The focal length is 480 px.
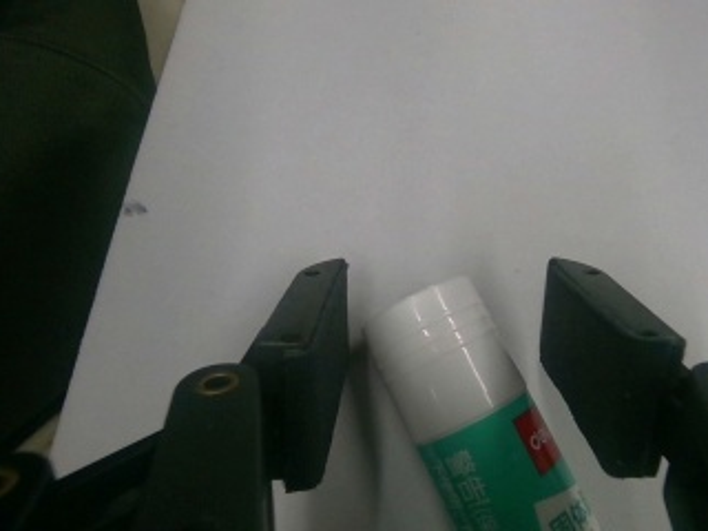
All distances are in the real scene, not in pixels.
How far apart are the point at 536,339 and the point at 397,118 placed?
0.227ft

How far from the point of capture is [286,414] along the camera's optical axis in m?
0.063

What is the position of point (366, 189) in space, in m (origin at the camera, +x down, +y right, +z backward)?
(-0.020, 0.003, -0.125)

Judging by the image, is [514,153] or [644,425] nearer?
[644,425]

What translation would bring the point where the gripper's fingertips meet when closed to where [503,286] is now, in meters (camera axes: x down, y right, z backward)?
(-0.001, 0.019, -0.007)

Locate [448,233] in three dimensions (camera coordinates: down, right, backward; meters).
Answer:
(-0.008, 0.024, -0.122)

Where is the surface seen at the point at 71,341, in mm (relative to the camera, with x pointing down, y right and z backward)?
(20, -75, -135)

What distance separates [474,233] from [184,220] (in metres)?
0.072

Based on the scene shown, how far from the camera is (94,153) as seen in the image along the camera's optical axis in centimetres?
14.5

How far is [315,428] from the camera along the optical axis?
6.6 cm

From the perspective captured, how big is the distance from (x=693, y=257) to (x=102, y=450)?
0.148 metres

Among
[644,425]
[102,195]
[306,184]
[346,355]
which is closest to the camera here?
[644,425]

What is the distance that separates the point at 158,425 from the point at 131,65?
0.400 feet

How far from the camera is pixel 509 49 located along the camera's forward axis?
0.141 metres

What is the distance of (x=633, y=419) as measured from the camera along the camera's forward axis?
0.065 meters

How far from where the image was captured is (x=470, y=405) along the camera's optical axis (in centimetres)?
8.8

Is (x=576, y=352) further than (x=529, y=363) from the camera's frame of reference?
No

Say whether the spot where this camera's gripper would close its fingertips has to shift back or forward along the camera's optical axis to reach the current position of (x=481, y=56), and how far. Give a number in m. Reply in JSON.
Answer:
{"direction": "forward", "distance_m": 0.029}

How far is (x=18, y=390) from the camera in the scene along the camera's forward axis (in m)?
0.128

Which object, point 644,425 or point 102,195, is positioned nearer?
point 644,425

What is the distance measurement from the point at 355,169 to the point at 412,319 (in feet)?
0.161

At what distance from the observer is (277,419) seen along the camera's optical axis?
0.208 feet

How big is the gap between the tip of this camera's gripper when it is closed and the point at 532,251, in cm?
3.1

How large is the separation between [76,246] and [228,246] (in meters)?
0.050

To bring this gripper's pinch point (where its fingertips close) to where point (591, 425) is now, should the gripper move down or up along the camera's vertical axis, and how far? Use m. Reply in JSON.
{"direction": "down", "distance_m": 0.020}

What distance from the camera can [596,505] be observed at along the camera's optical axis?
4.07 inches

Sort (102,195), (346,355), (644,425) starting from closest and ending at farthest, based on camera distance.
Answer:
(644,425), (346,355), (102,195)
